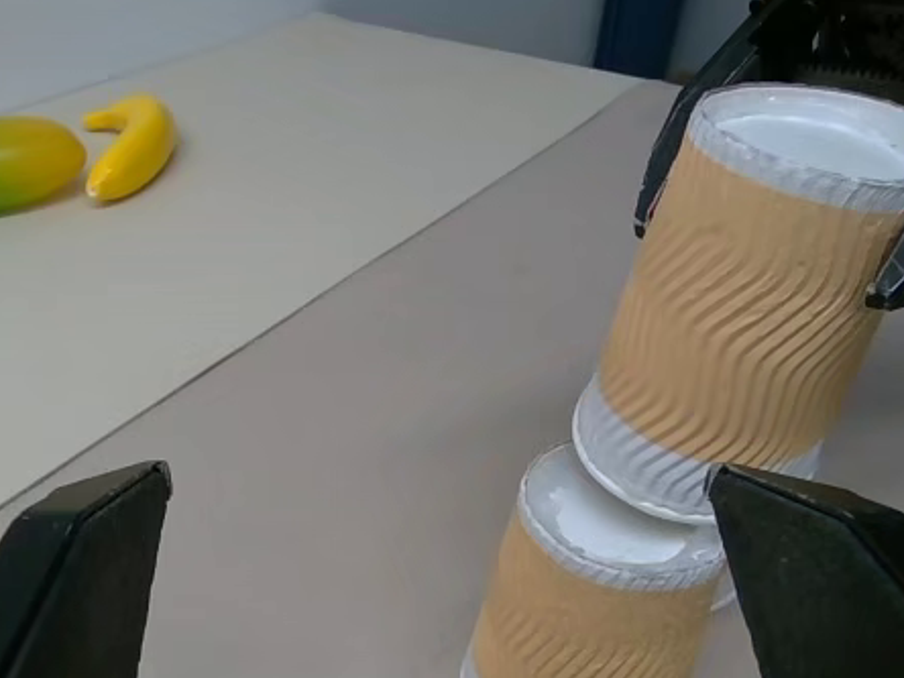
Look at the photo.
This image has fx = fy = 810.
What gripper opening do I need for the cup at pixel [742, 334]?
5.0 centimetres

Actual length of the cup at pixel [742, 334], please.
9.8 centimetres

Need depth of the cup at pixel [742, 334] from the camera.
16.4 centimetres

